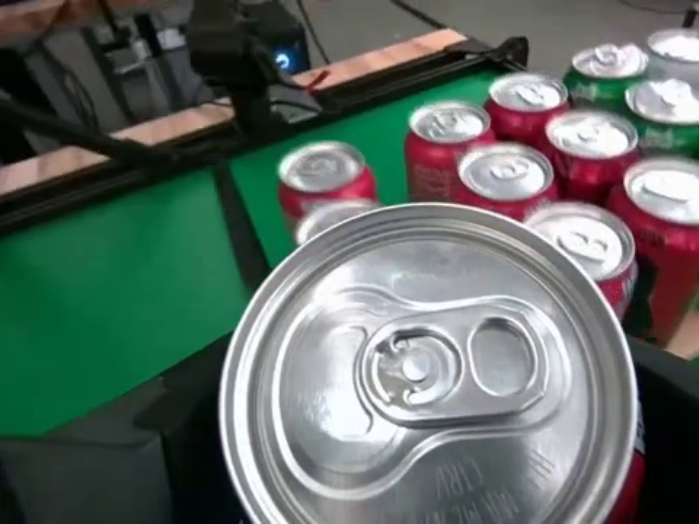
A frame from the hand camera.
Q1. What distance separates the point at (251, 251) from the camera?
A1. 238 millimetres

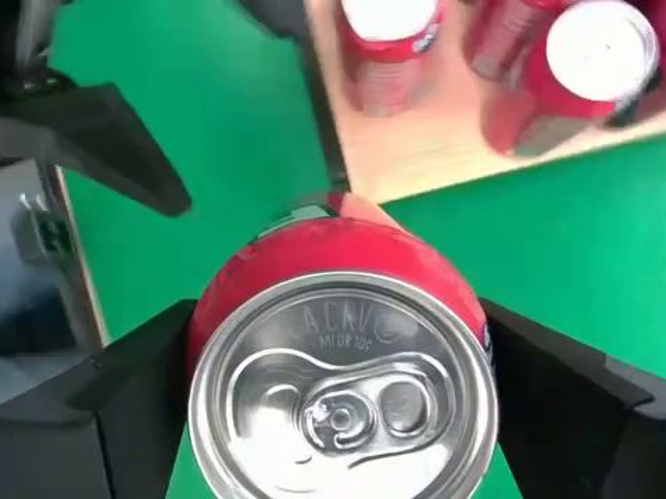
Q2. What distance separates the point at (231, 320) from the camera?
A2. 77 millimetres

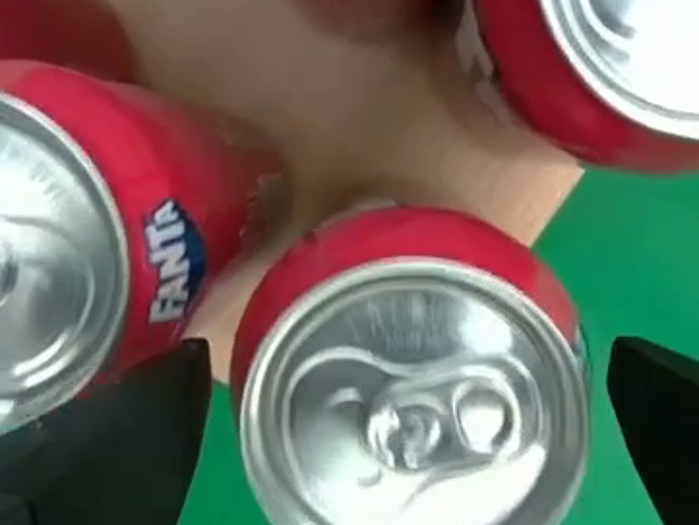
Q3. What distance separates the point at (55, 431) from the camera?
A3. 71 millimetres

